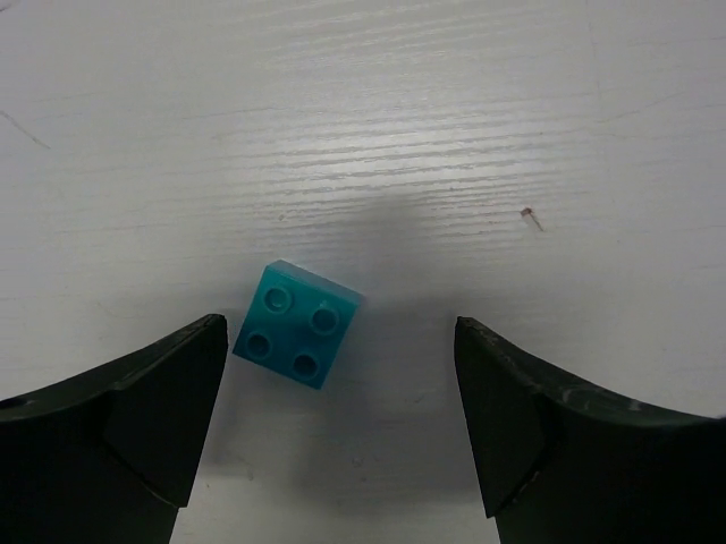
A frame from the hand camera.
Distance, the table near (x=477, y=102) to the spot at pixel (x=322, y=351)? -> 3.8 inches
Distance, the spot at pixel (x=61, y=203) to the spot at pixel (x=521, y=146)? -> 6.4 inches
Distance, the spot at pixel (x=610, y=159) to the spot at pixel (x=487, y=430)? -> 3.9 inches
Distance, the spot at pixel (x=667, y=104) to the spot at pixel (x=230, y=283)? -> 6.2 inches
Which object lies further away from the lens, the spot at pixel (x=322, y=351) or the spot at pixel (x=487, y=430)? -> the spot at pixel (x=322, y=351)
Could you estimate how far the table near (x=477, y=102) is from the camera? -> 5.7 inches
Checking: how far is the spot at pixel (x=667, y=104) from my camera right now? -> 5.6 inches
Is the spot at pixel (x=230, y=283) less than 9 inches away from where the picture was taken? -> yes
